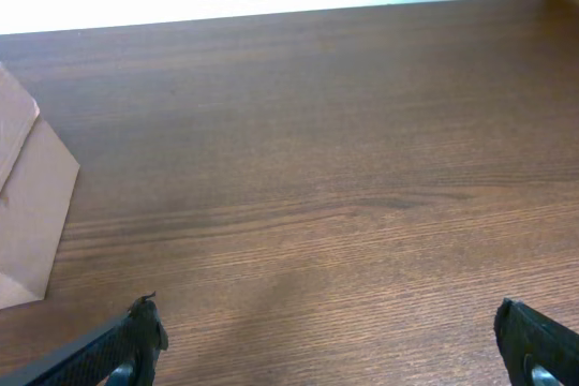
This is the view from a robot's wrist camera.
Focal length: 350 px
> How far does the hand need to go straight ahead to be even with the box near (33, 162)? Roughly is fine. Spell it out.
One hundred sixty-seven millimetres.
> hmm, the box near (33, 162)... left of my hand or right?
Left.
